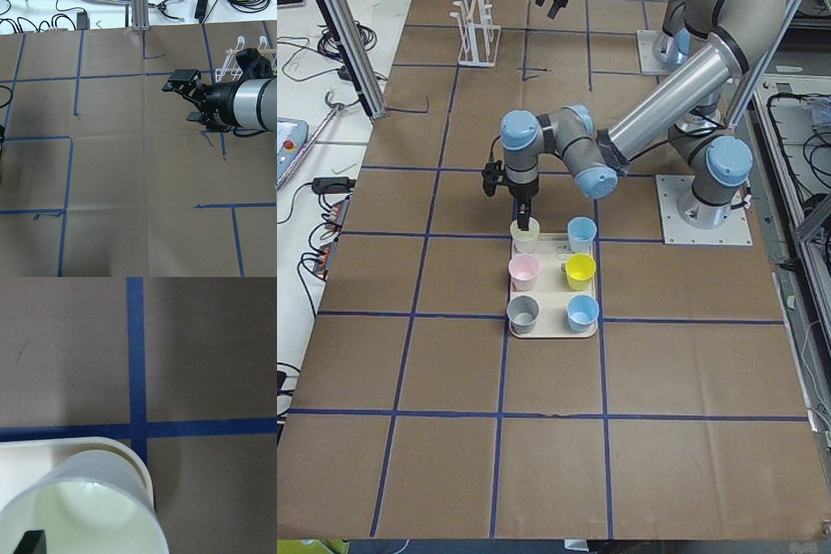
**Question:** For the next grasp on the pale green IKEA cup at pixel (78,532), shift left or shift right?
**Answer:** left

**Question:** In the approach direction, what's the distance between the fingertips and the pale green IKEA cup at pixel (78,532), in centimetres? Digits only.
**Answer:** 7.9

